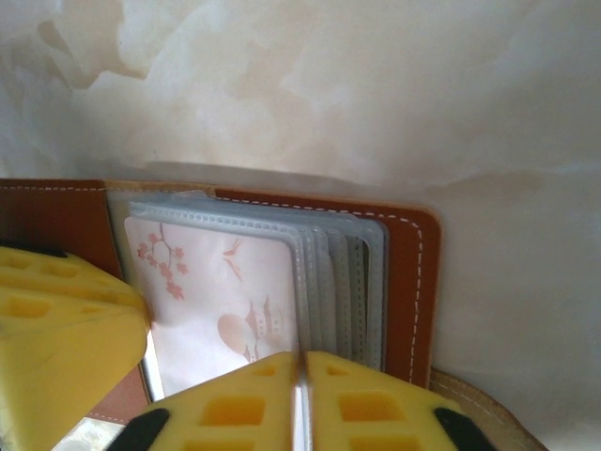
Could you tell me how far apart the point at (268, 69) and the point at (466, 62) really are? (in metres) About 0.042 metres.
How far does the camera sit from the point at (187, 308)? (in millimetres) About 105 millimetres.
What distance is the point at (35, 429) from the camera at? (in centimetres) About 8.2 centimetres.
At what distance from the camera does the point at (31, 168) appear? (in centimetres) About 14.5 centimetres.
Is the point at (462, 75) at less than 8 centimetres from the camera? Yes.
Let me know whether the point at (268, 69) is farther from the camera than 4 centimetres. Yes.
